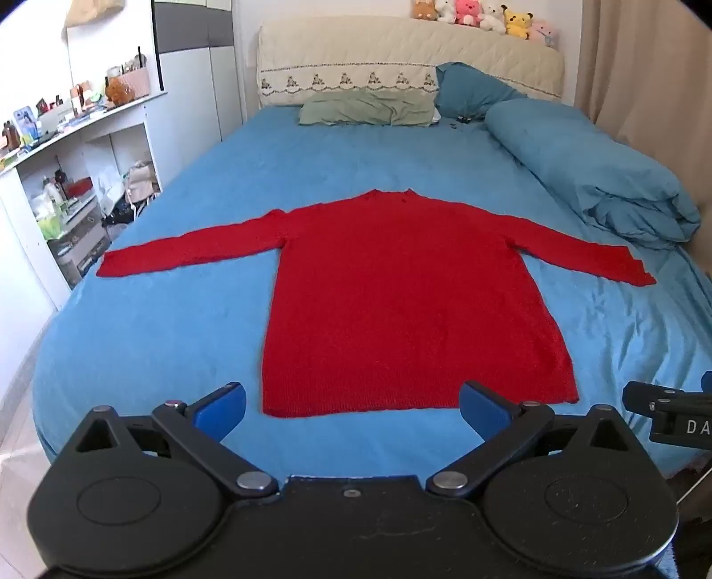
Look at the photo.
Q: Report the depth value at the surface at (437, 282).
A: 20.4in.
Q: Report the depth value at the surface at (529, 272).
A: 21.4in.
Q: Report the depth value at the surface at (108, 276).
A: 20.7in.
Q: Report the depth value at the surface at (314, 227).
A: 25.1in.
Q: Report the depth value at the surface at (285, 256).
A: 22.3in.
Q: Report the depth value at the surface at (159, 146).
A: 38.0in.
